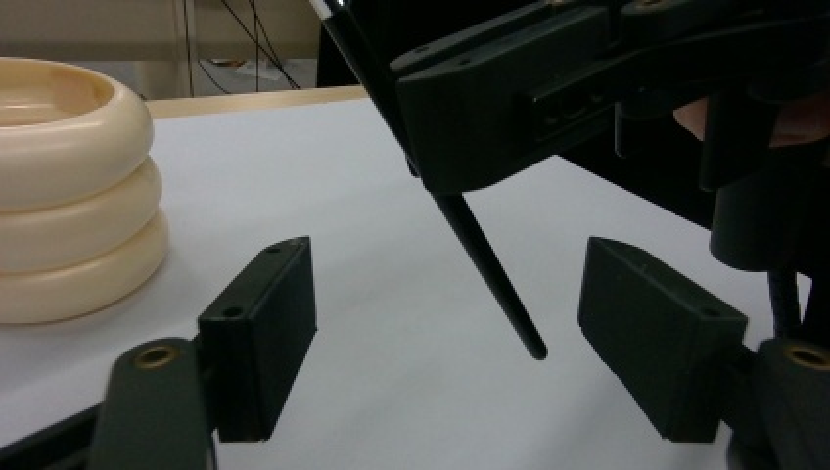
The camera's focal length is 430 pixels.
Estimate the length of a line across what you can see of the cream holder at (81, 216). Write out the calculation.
Real span ≈ 12.5 cm
Edge pixels: (84, 69), (84, 314)
Span in the image = 314 − 69 = 245 px
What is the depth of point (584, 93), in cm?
6.4
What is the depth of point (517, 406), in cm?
22.4
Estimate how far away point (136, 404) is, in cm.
6.9
